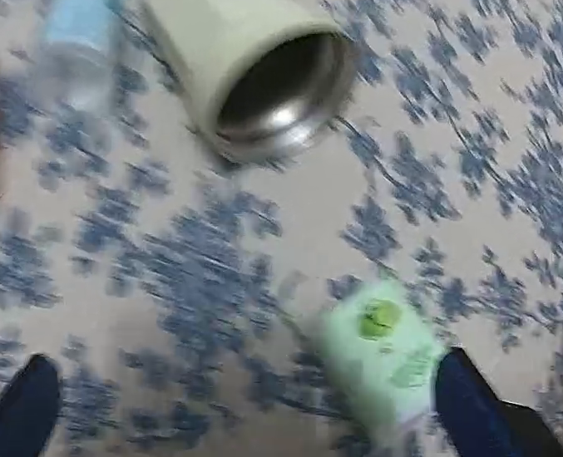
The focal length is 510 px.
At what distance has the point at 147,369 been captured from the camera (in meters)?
0.233

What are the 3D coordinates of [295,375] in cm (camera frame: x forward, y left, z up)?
(24.2, -0.7, -7.1)

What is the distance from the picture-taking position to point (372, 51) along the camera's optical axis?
34.6 cm

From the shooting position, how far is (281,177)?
0.290 m

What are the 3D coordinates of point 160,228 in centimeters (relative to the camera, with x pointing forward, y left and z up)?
(26.7, 6.5, 0.0)

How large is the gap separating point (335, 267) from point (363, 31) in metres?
0.190

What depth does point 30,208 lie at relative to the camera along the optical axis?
0.263 m

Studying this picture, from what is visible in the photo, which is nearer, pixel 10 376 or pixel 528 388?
pixel 10 376

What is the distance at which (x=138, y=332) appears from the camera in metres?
0.241

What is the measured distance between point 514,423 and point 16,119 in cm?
31.2

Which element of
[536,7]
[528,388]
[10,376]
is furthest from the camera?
[536,7]

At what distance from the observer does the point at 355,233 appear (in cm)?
28.0

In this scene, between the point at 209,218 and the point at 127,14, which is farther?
the point at 127,14

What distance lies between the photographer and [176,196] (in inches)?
10.88

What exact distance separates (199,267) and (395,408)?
0.401 feet

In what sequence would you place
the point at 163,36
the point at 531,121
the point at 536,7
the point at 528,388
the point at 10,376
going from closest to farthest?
1. the point at 10,376
2. the point at 528,388
3. the point at 163,36
4. the point at 531,121
5. the point at 536,7

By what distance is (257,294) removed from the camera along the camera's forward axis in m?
0.258

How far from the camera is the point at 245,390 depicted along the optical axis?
236mm

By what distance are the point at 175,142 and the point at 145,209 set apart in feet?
0.157

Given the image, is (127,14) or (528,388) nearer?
(528,388)

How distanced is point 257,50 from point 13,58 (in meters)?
0.204

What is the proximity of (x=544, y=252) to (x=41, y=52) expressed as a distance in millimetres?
321

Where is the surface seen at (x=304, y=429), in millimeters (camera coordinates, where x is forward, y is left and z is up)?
(231, -12, -96)
